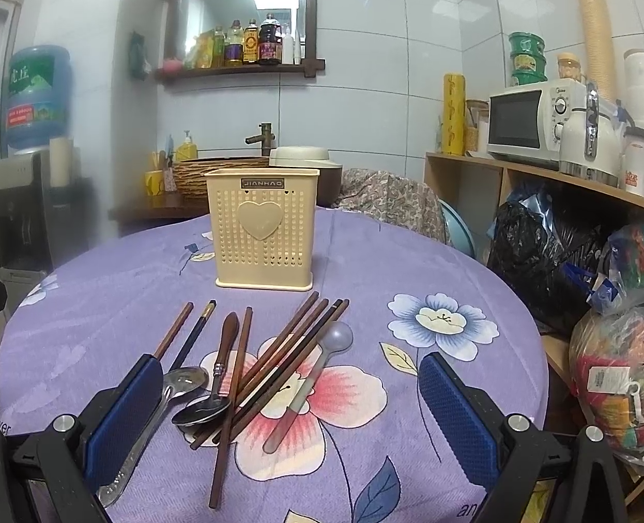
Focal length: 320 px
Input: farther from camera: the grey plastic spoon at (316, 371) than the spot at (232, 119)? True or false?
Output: false
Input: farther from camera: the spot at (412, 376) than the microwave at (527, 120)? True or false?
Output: false
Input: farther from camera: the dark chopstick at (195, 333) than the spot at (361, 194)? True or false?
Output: false
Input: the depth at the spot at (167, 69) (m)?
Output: 1.093 metres from the camera.
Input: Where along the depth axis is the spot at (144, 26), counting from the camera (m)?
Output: Estimated at 0.936 metres.
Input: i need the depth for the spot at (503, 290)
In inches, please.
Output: Looks like 17.4 inches.
